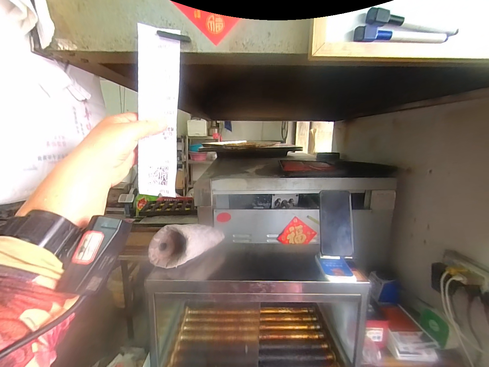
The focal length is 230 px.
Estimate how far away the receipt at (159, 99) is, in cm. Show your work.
Edges: (158, 28), (158, 194)
True size across the line of sight: about 23.6 cm
Apparent size = 194 - 28 = 166 px
Distance = focal length * true size / apparent size = 230 * 23.6 / 166 = 32.7 cm
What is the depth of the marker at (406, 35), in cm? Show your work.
Edges: (353, 33), (446, 35)
True size across the line of sight: about 11.9 cm
Apparent size = sqrt((446 - 353)^2 + (35 - 33)^2) = 93 px
Distance = focal length * true size / apparent size = 230 * 11.9 / 93 = 29.4 cm
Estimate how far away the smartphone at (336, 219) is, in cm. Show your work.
Edges: (335, 190), (336, 256)
True size across the line of sight: about 16.3 cm
Apparent size = sqrt((336 - 335)^2 + (256 - 190)^2) = 66 px
Distance = focal length * true size / apparent size = 230 * 16.3 / 66 = 56.8 cm
